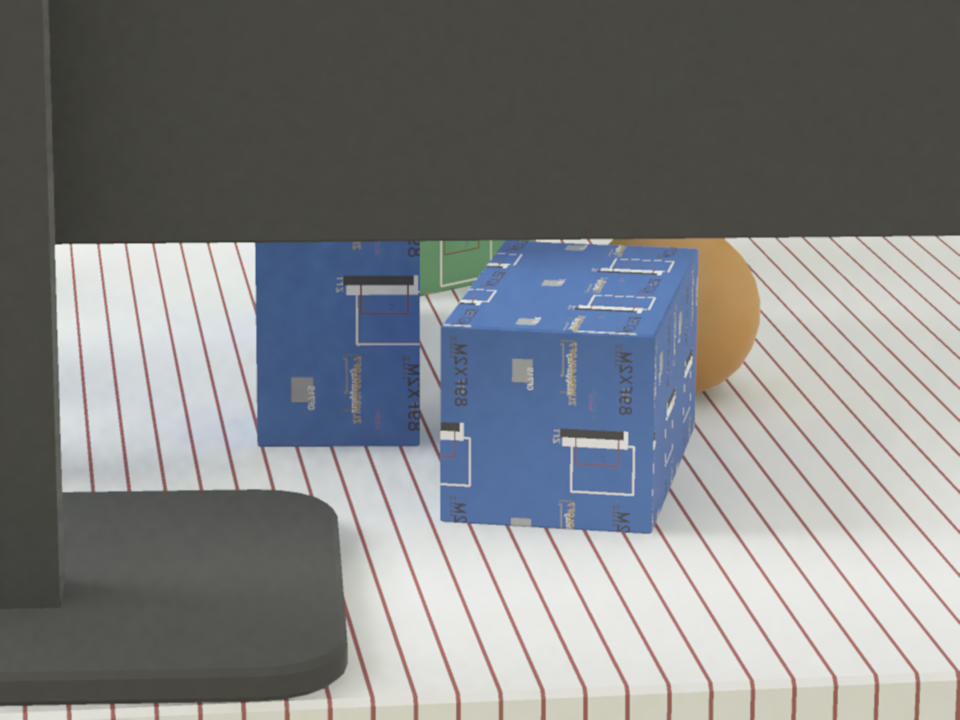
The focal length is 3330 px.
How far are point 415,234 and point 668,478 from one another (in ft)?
0.577

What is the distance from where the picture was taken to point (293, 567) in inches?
39.43

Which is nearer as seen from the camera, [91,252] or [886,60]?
[886,60]

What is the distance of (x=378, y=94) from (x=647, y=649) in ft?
0.584

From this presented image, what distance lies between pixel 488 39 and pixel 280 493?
19.1cm

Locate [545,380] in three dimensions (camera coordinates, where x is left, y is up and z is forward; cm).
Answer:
(-2.1, -0.7, 105.9)

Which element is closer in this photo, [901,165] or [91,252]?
[901,165]

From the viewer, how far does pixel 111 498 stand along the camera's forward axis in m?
1.067

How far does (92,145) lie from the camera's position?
957mm

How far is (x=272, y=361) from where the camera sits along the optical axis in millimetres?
1150

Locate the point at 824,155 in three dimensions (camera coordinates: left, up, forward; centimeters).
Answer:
(-10.1, 6.0, 97.2)

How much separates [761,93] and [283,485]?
242 millimetres

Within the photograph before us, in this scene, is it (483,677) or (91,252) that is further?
(91,252)

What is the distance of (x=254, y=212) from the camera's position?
38.01 inches

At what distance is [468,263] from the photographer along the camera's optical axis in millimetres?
1385

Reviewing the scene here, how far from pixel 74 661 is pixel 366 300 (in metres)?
0.258

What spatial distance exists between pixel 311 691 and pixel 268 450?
0.787 ft

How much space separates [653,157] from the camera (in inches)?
38.14

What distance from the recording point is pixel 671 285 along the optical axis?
1113 mm

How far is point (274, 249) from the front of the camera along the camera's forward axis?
3.741 ft

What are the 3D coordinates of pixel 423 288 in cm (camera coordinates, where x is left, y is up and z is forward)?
(2.3, 2.9, 137.0)
